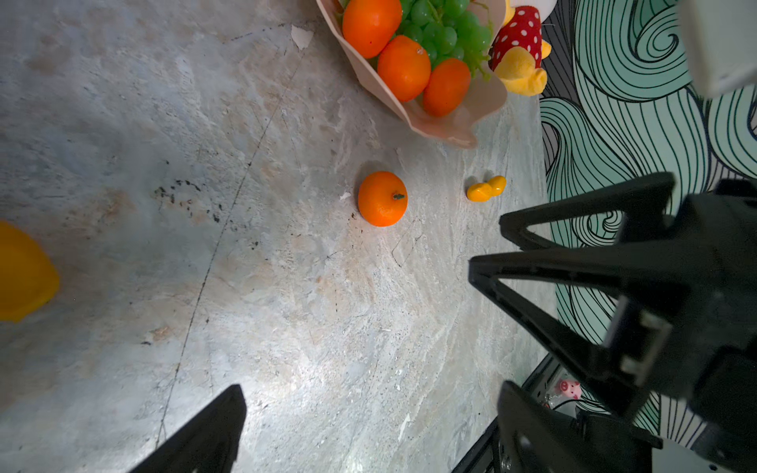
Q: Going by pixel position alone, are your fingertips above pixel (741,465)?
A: Yes.
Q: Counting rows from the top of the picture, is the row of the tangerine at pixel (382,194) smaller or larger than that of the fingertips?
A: Smaller.
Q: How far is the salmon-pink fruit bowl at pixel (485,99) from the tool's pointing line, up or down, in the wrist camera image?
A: 8.9 centimetres up.
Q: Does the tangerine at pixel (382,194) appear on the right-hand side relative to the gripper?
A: Yes.
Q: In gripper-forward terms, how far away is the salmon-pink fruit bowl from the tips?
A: 23.6 centimetres.
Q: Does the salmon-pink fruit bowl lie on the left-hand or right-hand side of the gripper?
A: Right.
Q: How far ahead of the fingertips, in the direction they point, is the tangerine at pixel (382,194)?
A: 13.8 centimetres.
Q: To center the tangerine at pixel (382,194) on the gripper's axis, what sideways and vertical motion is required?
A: 1.0 centimetres right, 2.7 centimetres up.
